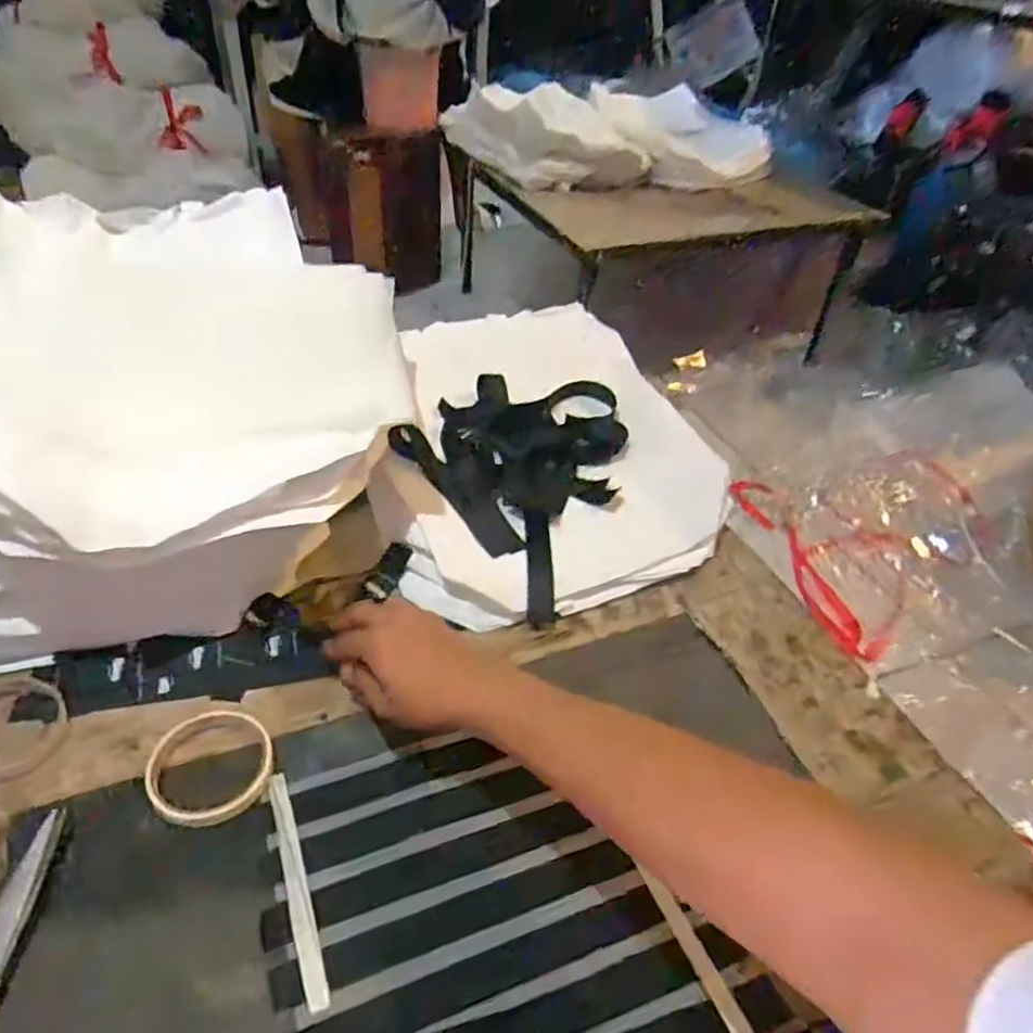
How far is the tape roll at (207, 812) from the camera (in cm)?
50.9
